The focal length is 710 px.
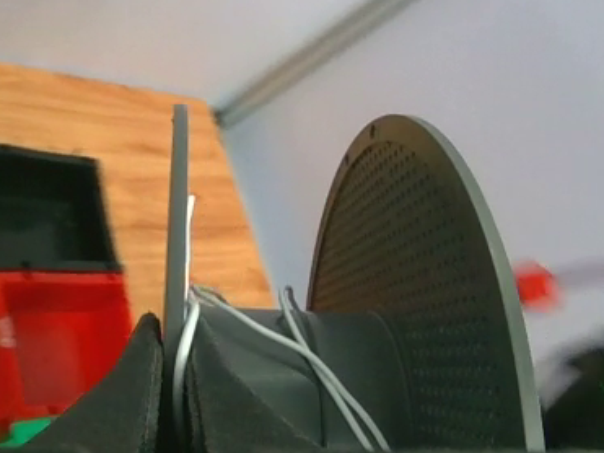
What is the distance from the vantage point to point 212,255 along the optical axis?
2.879ft

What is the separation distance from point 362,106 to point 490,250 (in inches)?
31.68

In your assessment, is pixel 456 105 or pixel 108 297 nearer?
pixel 108 297

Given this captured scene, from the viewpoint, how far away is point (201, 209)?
0.899 meters

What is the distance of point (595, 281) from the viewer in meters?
0.789

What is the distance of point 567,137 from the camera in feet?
2.646

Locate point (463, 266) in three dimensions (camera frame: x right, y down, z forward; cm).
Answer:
(3.5, 0.9, 16.3)

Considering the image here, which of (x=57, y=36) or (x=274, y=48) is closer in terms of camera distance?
(x=57, y=36)

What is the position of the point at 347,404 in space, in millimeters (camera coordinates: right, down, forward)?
(11, 45, 183)

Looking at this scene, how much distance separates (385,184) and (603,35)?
0.677 meters

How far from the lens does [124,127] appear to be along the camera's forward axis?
844mm

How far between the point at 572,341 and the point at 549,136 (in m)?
0.221

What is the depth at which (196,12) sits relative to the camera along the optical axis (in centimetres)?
79.4

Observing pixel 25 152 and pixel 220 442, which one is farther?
pixel 25 152

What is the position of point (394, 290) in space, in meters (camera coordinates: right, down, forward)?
(0.024, 0.017, 0.196)

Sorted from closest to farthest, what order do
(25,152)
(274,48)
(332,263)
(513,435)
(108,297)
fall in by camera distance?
(513,435), (332,263), (25,152), (108,297), (274,48)

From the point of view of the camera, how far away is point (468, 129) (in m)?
0.865

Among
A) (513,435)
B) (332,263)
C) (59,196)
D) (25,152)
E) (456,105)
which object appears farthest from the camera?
(456,105)

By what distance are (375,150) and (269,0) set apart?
0.668m

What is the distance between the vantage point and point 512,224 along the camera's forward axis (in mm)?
835

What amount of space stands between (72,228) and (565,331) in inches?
21.12

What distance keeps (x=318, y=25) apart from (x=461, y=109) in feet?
0.704

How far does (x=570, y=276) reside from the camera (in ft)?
2.631
